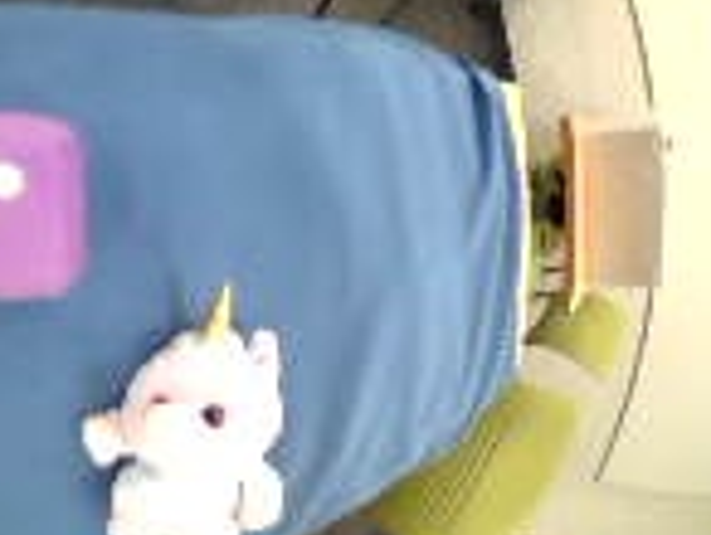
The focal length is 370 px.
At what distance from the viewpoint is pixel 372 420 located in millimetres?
353

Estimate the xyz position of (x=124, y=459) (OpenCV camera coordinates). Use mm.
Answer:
(-129, 127, 187)

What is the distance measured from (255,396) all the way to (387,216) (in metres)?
0.19

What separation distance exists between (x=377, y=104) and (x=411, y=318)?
0.20 meters

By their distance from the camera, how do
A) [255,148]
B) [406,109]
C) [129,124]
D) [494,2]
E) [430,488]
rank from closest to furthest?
[129,124], [255,148], [406,109], [430,488], [494,2]

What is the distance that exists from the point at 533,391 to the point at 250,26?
95.7 cm

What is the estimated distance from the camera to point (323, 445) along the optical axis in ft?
1.03

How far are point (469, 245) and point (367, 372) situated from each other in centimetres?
19.3

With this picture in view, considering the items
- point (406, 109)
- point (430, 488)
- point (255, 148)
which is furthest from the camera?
point (430, 488)

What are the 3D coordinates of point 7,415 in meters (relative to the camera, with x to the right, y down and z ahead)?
(-0.171, 0.093, 0.133)

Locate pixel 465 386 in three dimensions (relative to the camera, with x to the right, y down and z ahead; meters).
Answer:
(0.143, 0.152, 0.477)

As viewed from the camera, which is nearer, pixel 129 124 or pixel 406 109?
pixel 129 124

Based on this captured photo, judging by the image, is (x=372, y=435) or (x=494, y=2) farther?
(x=494, y=2)

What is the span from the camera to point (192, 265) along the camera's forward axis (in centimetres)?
20.0

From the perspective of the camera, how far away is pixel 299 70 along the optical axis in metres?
0.23

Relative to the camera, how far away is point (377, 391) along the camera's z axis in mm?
349

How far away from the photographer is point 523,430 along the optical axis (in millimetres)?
850

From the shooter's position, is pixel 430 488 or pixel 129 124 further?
pixel 430 488

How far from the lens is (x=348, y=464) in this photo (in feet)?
1.13

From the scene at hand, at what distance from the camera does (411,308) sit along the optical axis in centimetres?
36.3

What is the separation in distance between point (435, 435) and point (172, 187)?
1.382ft

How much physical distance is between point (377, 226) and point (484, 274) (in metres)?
0.21

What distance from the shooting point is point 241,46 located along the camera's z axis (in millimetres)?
198
